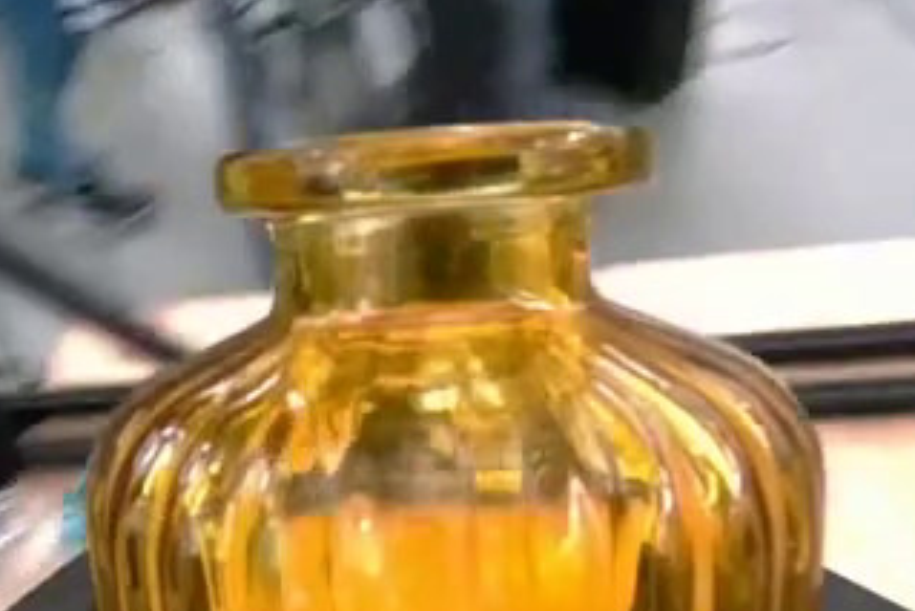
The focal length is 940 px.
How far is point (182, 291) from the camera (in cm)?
229.5
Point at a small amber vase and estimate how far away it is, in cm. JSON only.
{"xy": [457, 497], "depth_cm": 7.2}
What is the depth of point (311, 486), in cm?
7.3
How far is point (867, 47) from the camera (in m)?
2.622
